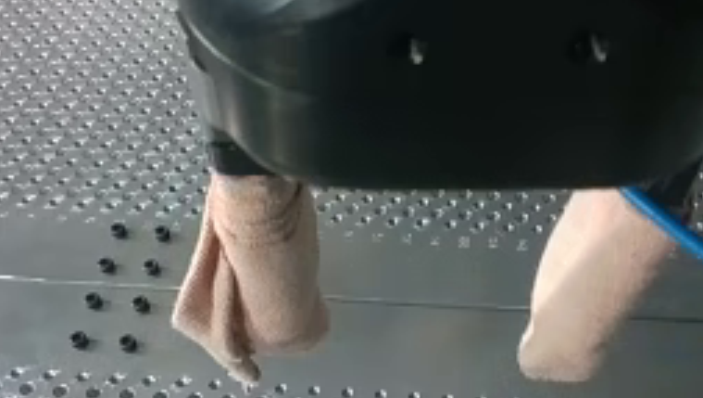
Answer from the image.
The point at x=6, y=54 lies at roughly 73.1 cm from the camera.
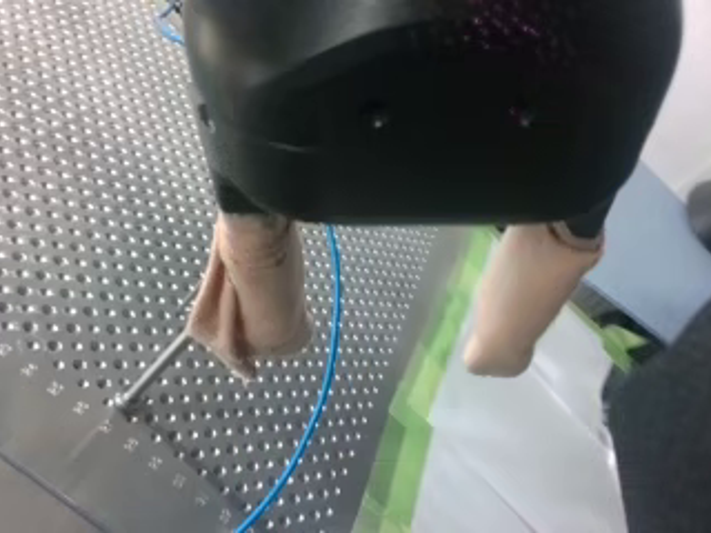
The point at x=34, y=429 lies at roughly 41.4 cm from the camera.
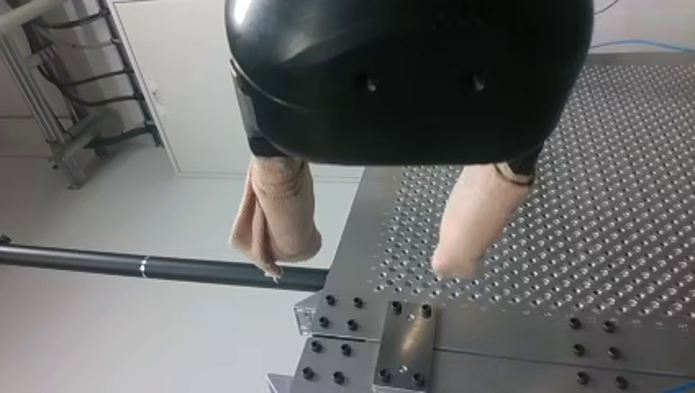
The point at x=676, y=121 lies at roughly 74.9 cm from the camera.
